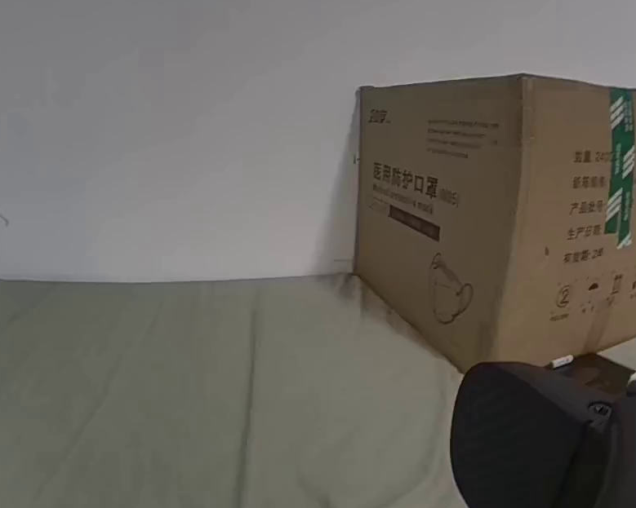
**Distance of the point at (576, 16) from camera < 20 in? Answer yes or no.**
no

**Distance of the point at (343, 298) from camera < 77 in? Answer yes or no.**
yes

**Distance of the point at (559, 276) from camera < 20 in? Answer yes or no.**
no

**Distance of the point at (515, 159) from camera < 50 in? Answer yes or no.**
yes

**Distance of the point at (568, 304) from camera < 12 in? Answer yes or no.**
no

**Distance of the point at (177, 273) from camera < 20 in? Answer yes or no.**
no

